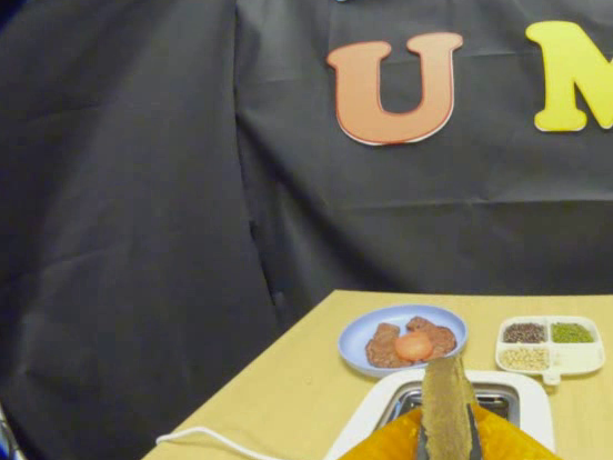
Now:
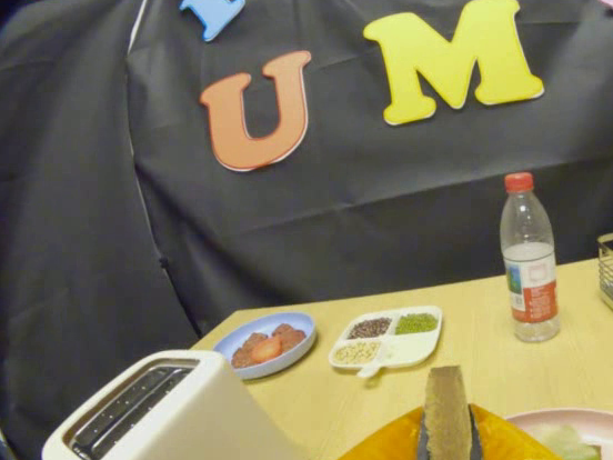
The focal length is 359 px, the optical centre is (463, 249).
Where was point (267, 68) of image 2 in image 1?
[412, 43]
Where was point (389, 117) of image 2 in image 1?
[539, 122]
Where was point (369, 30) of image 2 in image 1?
[531, 30]
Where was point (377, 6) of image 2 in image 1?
[539, 7]
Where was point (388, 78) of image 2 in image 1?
[545, 83]
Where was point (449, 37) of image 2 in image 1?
[608, 57]
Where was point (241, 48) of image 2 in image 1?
[380, 16]
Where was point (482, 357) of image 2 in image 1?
out of view
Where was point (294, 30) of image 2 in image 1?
[445, 11]
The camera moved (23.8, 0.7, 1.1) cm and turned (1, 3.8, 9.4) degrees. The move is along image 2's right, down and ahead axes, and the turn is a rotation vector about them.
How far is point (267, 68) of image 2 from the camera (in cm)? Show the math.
Same point in image 1: (412, 43)
Lens distortion: too large to triangulate
Estimated depth ~ 67.3 cm
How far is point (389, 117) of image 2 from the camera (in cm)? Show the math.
Same point in image 1: (539, 122)
Lens distortion: too large to triangulate
Estimated depth ~ 73.1 cm
